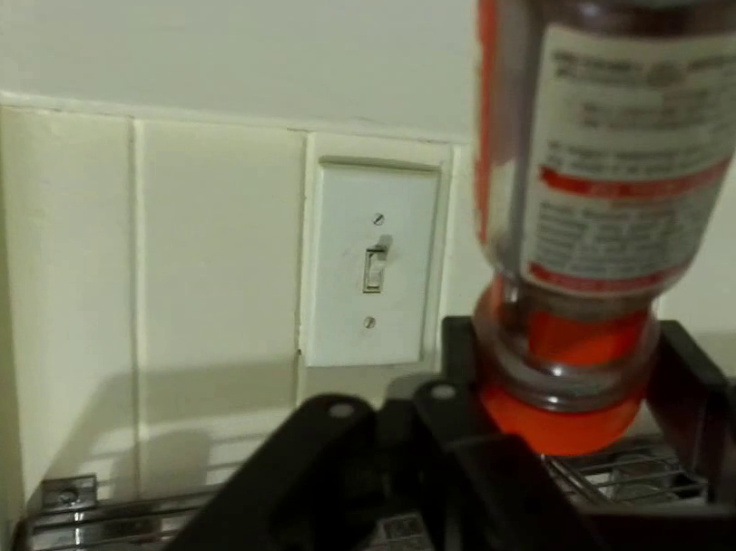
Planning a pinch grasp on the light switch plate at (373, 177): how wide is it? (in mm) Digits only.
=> 74
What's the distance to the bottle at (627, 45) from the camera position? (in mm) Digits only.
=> 85
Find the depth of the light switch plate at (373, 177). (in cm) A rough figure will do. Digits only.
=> 35
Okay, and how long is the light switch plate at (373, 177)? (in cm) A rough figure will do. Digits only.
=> 13
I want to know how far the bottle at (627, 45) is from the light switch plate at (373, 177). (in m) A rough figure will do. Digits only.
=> 0.27
